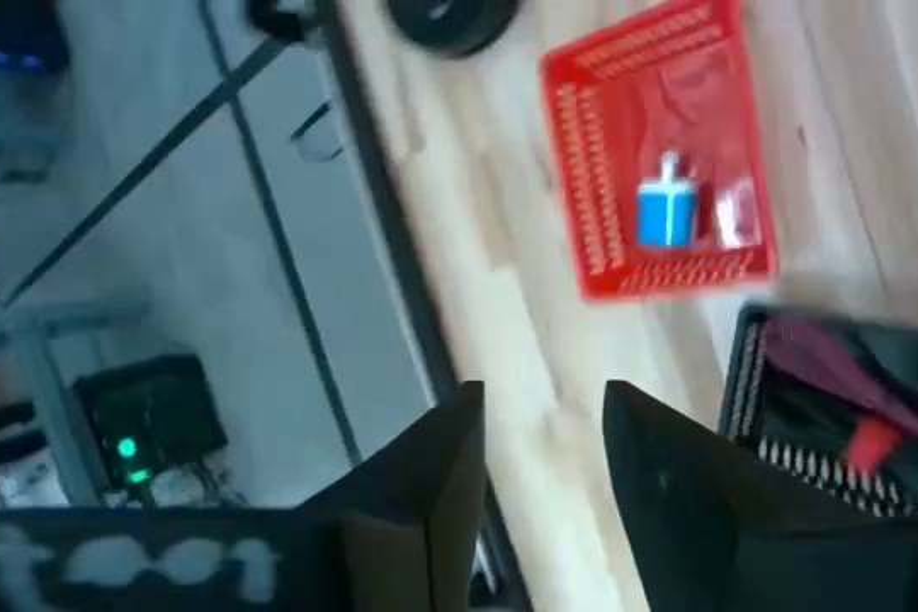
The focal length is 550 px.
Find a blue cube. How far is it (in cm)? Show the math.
Location: (667, 213)
Edge pixels: (668, 150), (668, 249)
Span in pixels = 249 - 150 = 99 px
Physical span: about 6.3 cm
Distance = focal length * physical span / span in pixels = 550 * 6.3 / 99 = 35.0 cm
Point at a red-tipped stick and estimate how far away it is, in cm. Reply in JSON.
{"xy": [878, 446], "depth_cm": 29.3}
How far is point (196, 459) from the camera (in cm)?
248.9
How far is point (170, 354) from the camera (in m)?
2.682
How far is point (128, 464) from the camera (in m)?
2.354
